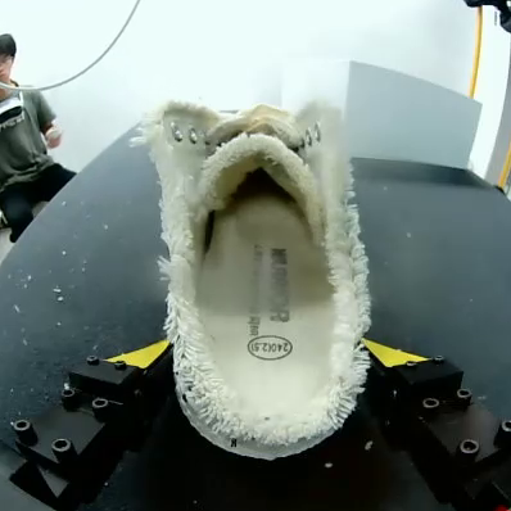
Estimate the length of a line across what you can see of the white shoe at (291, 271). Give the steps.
Actual size ≈ 7.0 cm
Edges: (170, 286), (365, 263)
Size in the image = √((365 - 170)² + (286 - 263)²) = 196 px
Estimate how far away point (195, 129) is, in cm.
13.9
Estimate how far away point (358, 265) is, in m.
0.09
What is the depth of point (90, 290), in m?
0.14
